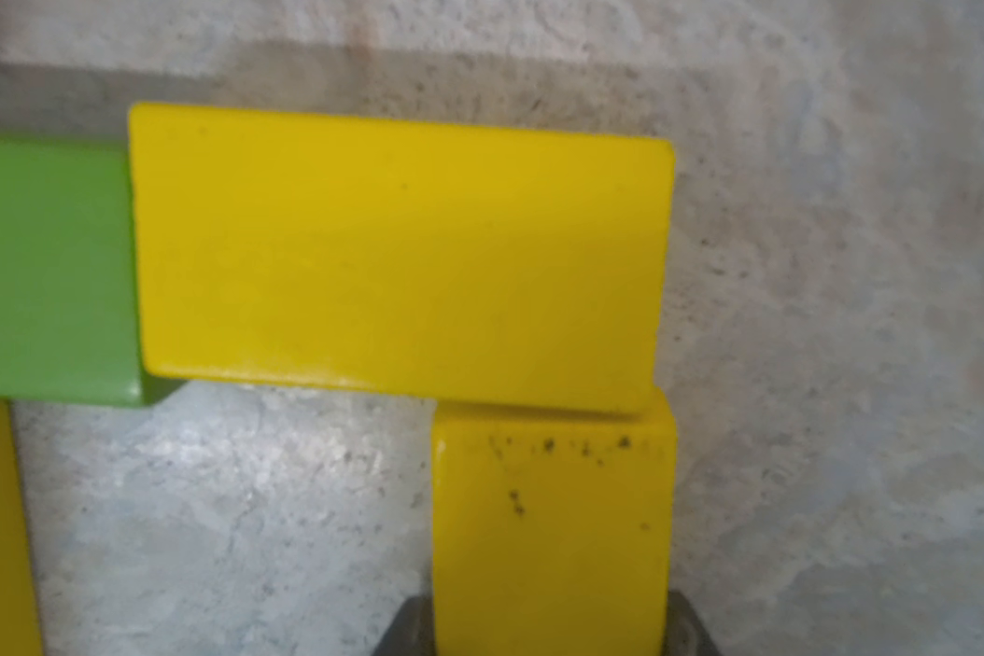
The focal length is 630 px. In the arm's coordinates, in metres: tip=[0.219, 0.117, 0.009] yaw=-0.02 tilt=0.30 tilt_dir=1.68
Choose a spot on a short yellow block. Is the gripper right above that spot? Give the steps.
Short yellow block: pixel (397, 261)
Spot straight below the gripper: (544, 620)
Gap right in the picture ≈ -0.016 m
Gap up in the picture ≈ 0.054 m
Picture right, in the arm's axes = (cos(yaw), sin(yaw)) = (cos(-0.02), sin(-0.02)) = (1.000, -0.020)
Picture up, in the arm's axes = (-sin(yaw), cos(yaw)) = (0.020, 1.000)
Move = gap right × picture right + gap up × picture up = -0.016 × (1.000, -0.020) + 0.054 × (0.020, 1.000) = (-0.015, 0.054) m
New position = tip + move = (0.219, 0.117) + (-0.015, 0.054) = (0.204, 0.171) m
Distance to move = √((-0.015)² + 0.054²) = 0.056 m
Lined up (within 0.02 m)? 0.056 ≥ 0.02, so no
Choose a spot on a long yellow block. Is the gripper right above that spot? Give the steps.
Long yellow block: pixel (555, 523)
Spot straight below the gripper: (544, 620)
Gap right in the picture ≈ 0.002 m
Gap up in the picture ≈ 0.023 m
Picture right, in the arm's axes = (cos(yaw), sin(yaw)) = (cos(-0.02), sin(-0.02)) = (1.000, -0.020)
Picture up, in the arm's axes = (-sin(yaw), cos(yaw)) = (0.020, 1.000)
Move = gap right × picture right + gap up × picture up = 0.002 × (1.000, -0.020) + 0.023 × (0.020, 1.000) = (0.002, 0.023) m
New position = tip + move = (0.219, 0.117) + (0.002, 0.023) = (0.221, 0.140) m
Distance to move = √(0.002² + 0.023²) = 0.023 m
Lined up (within 0.02 m)? 0.023 ≥ 0.02, so no
